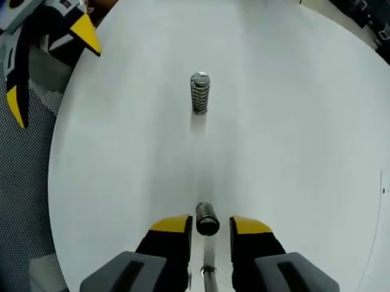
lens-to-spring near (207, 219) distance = 102 mm
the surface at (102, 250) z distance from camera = 139 mm
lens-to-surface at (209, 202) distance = 152 mm
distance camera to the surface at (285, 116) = 169 mm
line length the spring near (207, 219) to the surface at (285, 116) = 148 mm
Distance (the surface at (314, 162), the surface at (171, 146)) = 169 mm
